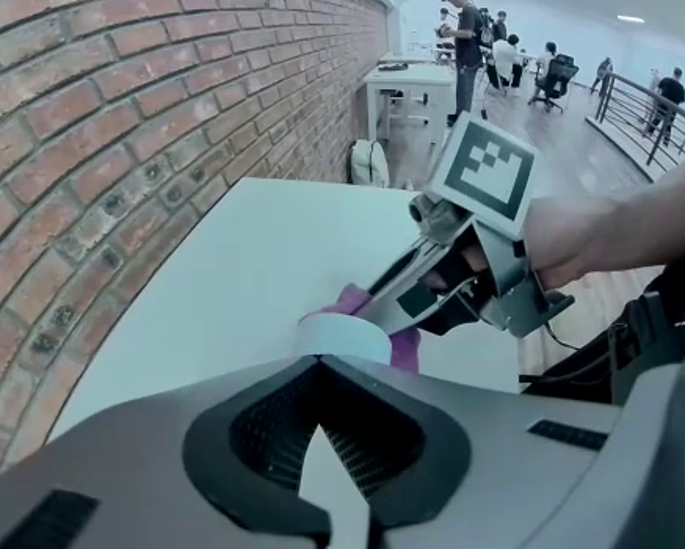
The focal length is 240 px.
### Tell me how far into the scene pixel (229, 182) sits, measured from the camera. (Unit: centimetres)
Estimated at 53.5 cm.

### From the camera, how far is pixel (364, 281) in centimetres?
Pixel (364, 281) sits about 37.3 cm away.

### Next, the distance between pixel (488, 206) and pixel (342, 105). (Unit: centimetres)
The distance is about 146.3 cm.

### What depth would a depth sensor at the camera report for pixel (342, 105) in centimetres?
Its depth is about 122.4 cm.

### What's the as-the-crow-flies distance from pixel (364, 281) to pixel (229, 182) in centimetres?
It's about 43.5 cm.

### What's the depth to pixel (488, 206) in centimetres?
It's 13.3 cm away.

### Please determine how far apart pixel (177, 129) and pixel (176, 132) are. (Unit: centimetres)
Best guess: 0.8 cm.

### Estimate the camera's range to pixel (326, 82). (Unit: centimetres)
It's roughly 94.8 cm from the lens.

